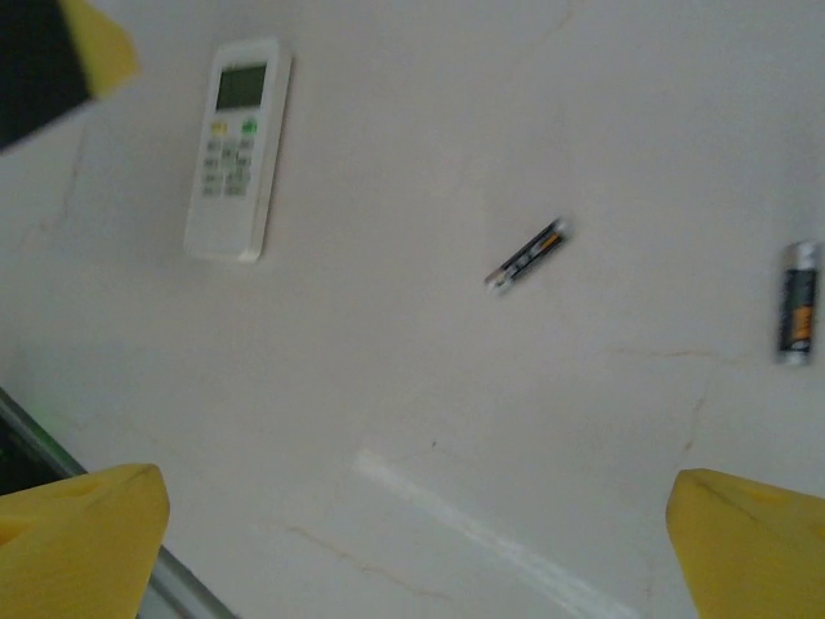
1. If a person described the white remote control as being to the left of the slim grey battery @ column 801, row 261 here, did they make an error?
No.
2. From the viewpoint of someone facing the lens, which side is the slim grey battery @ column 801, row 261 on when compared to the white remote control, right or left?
Left.
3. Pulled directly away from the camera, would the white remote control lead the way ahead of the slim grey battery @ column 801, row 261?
Yes.
